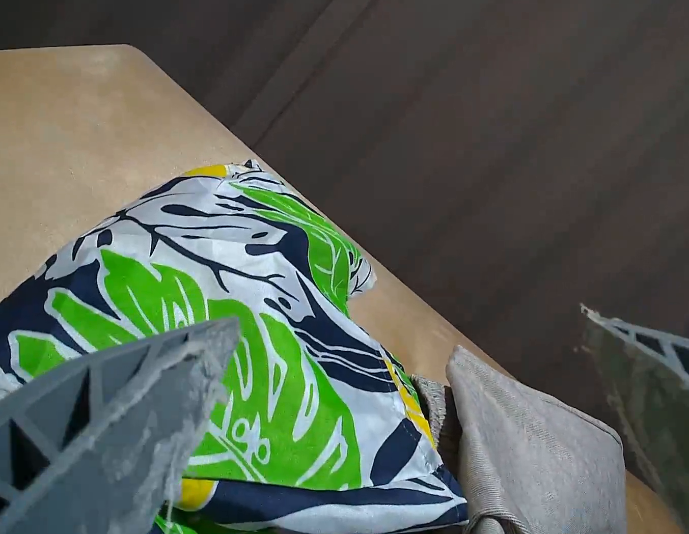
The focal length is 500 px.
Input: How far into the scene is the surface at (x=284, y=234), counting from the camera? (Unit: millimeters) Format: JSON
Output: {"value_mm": 329}
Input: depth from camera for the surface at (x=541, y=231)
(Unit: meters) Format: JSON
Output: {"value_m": 1.074}
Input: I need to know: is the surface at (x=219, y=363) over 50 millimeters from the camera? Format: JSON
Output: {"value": true}
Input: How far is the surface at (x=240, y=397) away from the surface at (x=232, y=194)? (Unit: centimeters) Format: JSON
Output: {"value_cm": 17.3}
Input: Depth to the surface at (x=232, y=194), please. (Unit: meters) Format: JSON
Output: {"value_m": 0.371}
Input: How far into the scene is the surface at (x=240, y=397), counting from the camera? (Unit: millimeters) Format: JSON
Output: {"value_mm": 244}
